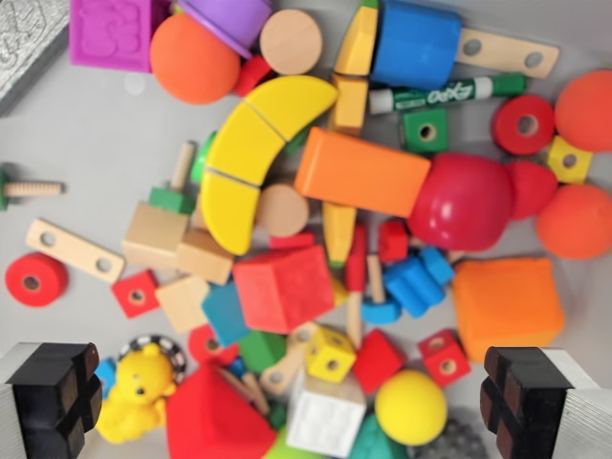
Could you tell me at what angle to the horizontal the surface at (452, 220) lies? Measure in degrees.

13 deg

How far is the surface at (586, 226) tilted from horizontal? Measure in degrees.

15 deg

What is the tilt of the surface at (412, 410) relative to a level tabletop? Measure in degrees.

26 deg

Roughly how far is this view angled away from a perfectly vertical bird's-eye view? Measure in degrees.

16 deg

